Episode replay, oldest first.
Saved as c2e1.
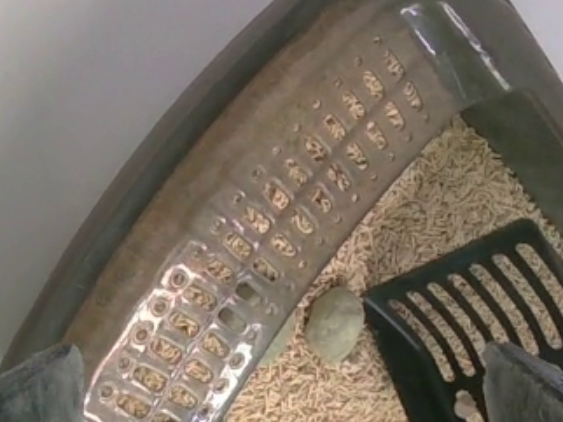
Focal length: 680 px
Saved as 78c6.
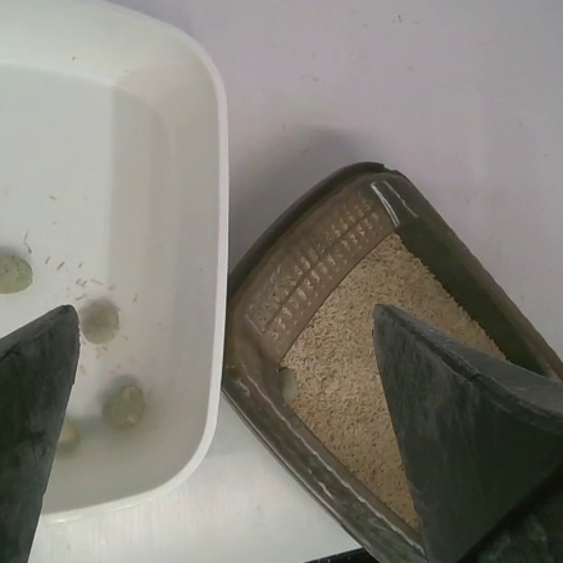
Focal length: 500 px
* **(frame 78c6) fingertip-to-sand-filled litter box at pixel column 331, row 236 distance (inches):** 11.3
